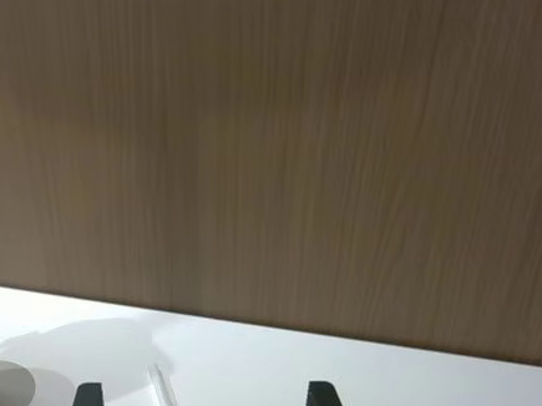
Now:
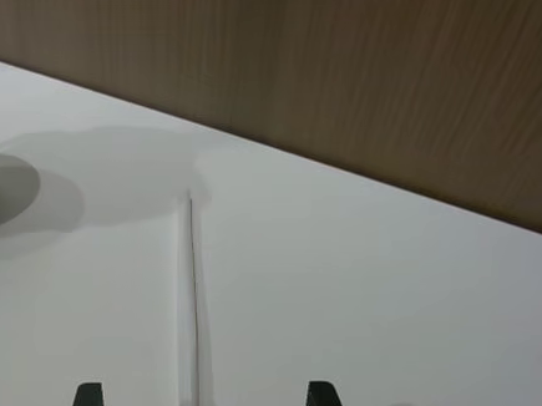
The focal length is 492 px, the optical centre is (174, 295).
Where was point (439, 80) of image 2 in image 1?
[315, 257]
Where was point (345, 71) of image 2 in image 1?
[251, 259]
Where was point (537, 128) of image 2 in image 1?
[387, 279]
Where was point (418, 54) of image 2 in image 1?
[297, 243]
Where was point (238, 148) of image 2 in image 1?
[183, 323]
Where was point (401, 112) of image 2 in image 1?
[297, 280]
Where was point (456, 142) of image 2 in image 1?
[339, 295]
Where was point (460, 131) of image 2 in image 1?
[339, 287]
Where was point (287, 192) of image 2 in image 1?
[230, 351]
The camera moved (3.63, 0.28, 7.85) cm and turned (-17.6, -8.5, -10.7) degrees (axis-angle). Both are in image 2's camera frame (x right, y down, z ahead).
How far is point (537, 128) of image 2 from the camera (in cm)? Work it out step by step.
Match in image 1: (387, 279)
Lens distortion: too large to triangulate
Depth by eye ≈ 26.6 cm
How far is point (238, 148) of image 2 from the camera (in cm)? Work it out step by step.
Match in image 1: (183, 323)
Lens distortion: small
With the camera's turn undone = (183, 323) rotated by (17.6, 8.5, 10.7) degrees = (267, 178)
Disparity in y = 178 − 148 = 30 px
Pixels from centre = 178 − 295 = -117 px
Depth = (focal length × move down − pixels from centre × move ahead) ÷ disparity = (492 × 0.28 − (-117) × 7.85) ÷ 30 = (137.76 − (-918.45)) ÷ 30 = 1056.21 ÷ 30 = 35.2 cm
